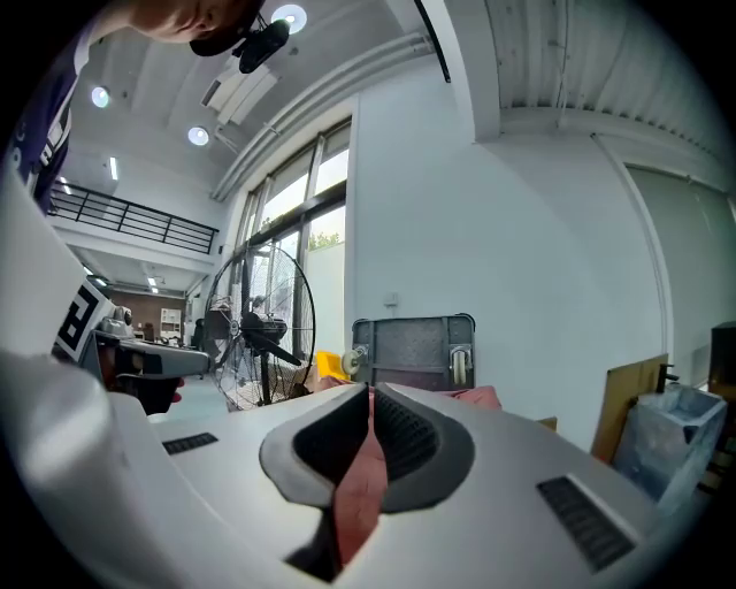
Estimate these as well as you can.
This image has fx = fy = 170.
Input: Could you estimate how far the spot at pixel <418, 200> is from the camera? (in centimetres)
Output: ~116.7 cm
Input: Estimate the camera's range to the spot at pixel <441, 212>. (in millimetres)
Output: ~1077 mm
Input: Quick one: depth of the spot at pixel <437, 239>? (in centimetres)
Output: ~107.1 cm
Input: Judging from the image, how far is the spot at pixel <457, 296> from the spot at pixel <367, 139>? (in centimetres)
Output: ~188.6 cm
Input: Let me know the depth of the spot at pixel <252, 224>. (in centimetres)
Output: ~329.6 cm
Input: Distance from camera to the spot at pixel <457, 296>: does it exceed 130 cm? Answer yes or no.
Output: no
